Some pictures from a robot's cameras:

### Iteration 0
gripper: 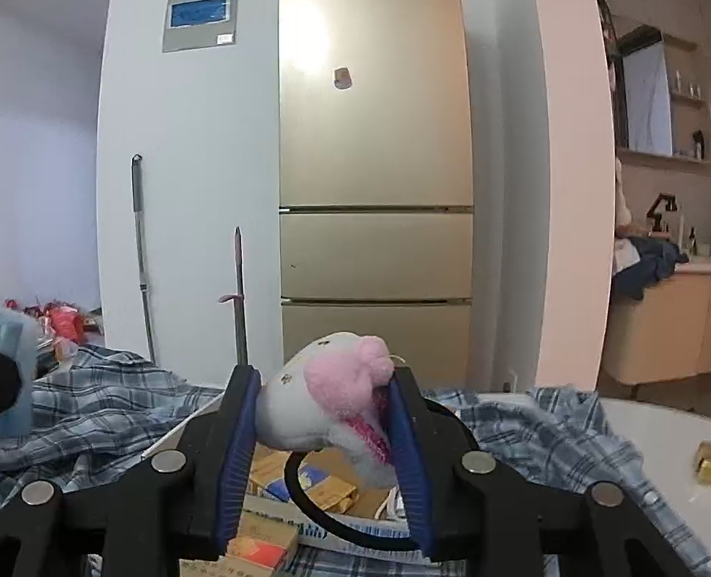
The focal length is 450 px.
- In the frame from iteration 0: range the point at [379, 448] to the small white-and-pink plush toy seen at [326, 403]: 17 millimetres

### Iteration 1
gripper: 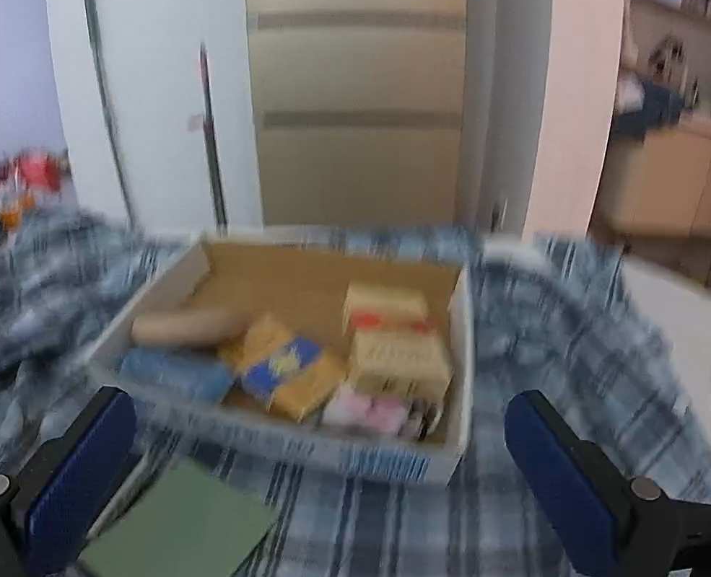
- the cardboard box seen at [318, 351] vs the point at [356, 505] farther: the cardboard box seen at [318, 351]
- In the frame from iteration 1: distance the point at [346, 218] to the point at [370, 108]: 297 millimetres
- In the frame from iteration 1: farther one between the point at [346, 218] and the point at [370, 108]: the point at [346, 218]

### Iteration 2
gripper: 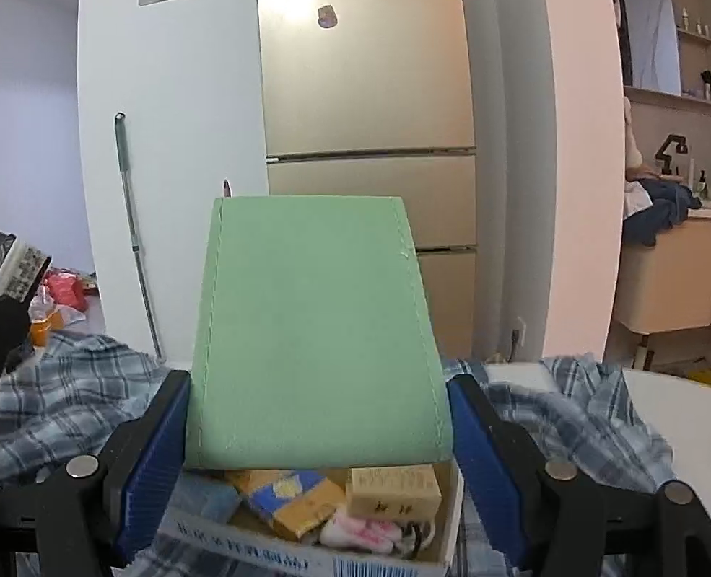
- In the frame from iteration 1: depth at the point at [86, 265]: 392 millimetres
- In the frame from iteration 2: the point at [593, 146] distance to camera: 1067 millimetres
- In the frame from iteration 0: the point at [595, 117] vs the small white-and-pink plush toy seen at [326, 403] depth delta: 1033 millimetres
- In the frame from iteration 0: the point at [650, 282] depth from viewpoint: 1179 millimetres
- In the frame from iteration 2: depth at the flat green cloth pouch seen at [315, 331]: 122 millimetres
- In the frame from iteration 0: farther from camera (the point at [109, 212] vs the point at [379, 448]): the point at [109, 212]
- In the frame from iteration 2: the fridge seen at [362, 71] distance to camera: 967 millimetres
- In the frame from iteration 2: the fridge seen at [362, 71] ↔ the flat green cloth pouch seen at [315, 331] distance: 996 millimetres
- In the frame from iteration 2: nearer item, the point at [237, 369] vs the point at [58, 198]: the point at [237, 369]
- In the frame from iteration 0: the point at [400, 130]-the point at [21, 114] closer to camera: the point at [400, 130]
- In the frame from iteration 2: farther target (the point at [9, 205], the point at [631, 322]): the point at [9, 205]
